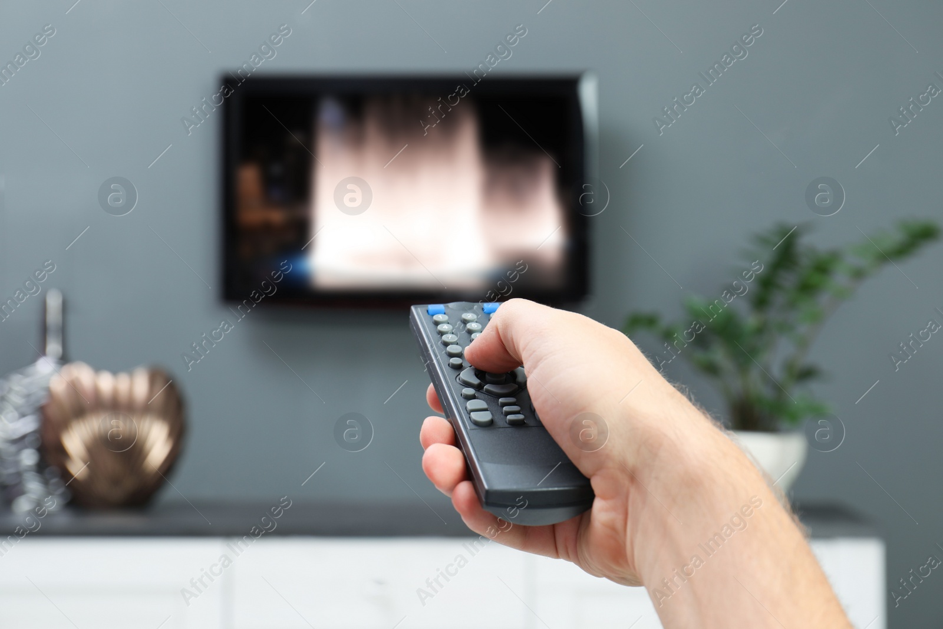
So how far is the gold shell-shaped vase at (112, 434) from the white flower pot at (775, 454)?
That's roughly 1.21 metres.
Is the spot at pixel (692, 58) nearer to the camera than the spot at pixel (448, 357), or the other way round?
Closer: the spot at pixel (448, 357)
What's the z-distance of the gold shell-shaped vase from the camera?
About 1.73 metres.
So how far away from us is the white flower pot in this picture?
Roughly 1.74 metres from the viewpoint.
